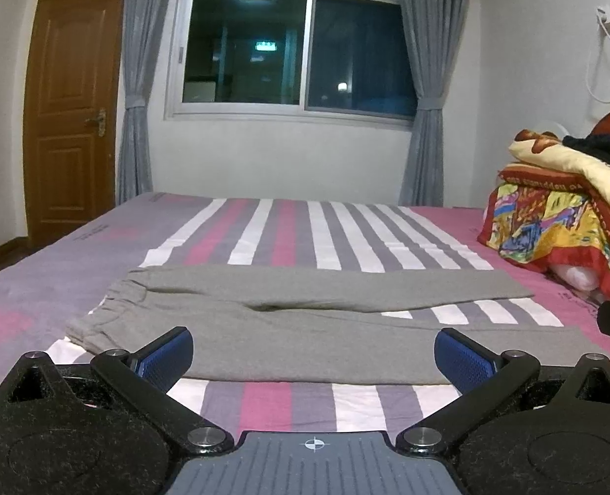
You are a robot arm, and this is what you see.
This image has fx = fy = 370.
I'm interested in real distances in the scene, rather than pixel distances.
* **measured distance pixel (162, 109) to pixel (299, 51):** 0.96 m
* **sensor-to-pixel (162, 109) distance:** 2.11 m
* **pixel (388, 16) depth value:** 2.08 m
* **est. distance pixel (508, 248) to pixel (388, 16):** 1.91 m
* **pixel (390, 52) distance from viewpoint:** 2.16 m
* **closer: pixel (87, 317) or pixel (508, 248):** pixel (87, 317)
* **closer to camera (pixel (106, 271) vs pixel (299, 51)):** pixel (106, 271)
